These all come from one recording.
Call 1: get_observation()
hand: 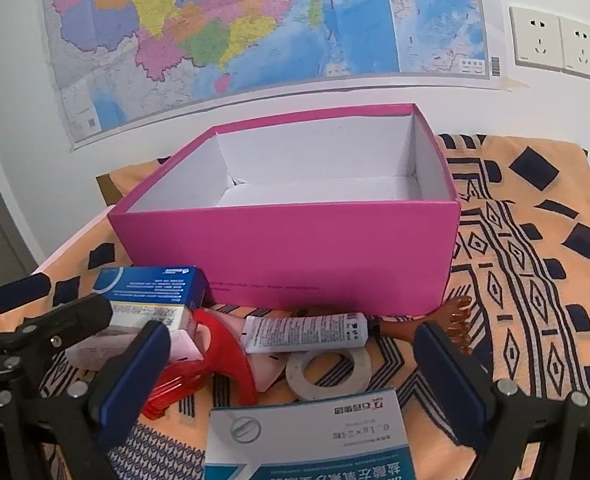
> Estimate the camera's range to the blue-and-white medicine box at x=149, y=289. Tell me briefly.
0.224 metres.
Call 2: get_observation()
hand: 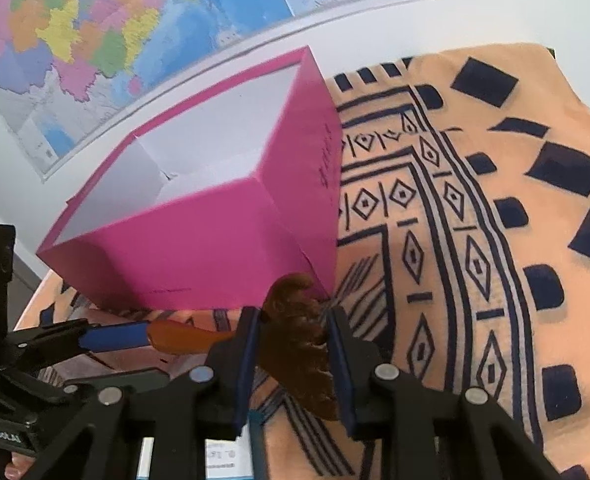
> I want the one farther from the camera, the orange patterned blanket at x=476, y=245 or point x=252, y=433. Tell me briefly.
Probably the orange patterned blanket at x=476, y=245.
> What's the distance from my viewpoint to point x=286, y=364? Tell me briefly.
Around 0.116 metres.
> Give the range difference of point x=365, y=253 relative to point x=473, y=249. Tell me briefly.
About 0.039 metres further away.
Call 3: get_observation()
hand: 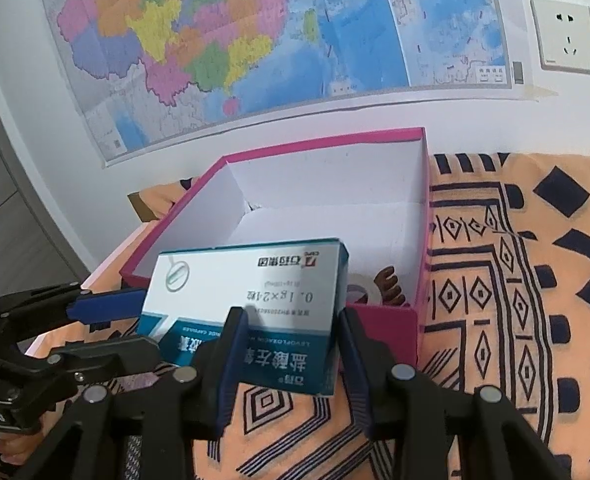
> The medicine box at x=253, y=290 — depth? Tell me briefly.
About 0.133 metres.
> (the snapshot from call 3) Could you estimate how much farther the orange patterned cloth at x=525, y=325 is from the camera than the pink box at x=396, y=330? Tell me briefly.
0.036 metres, approximately.
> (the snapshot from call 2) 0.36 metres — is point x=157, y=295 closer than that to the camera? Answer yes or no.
Yes
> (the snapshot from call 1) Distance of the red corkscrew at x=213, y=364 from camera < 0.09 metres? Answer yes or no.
No
